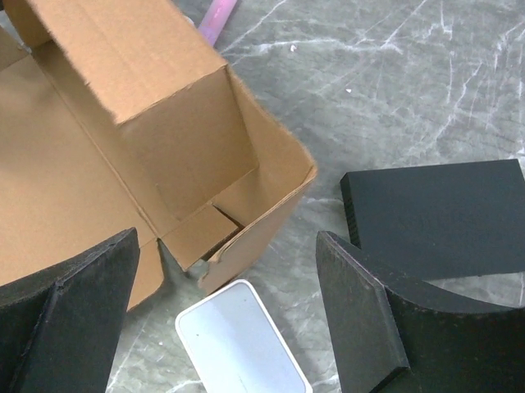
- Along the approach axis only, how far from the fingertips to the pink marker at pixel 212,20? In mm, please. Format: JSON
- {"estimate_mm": 307}
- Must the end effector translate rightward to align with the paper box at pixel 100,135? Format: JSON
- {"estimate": false}
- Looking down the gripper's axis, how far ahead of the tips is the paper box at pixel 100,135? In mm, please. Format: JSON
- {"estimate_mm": 188}
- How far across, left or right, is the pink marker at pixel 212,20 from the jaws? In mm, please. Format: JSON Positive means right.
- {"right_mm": -27}
